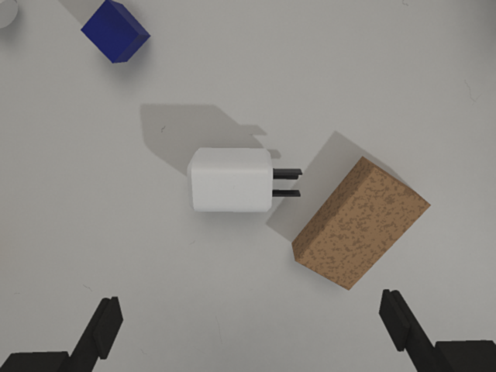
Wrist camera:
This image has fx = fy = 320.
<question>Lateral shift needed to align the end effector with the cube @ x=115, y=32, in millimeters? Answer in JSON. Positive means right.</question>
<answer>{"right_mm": -62}</answer>
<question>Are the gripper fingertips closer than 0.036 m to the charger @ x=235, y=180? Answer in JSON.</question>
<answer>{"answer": false}</answer>
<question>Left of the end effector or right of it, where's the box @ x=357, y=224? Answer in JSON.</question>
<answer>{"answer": "right"}</answer>
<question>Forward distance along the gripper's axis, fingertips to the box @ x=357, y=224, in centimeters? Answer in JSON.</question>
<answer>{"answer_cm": 8.6}</answer>
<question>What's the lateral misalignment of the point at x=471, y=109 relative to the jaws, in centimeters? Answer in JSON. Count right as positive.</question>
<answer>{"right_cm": 12.7}</answer>
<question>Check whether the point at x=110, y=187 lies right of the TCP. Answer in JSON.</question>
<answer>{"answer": false}</answer>
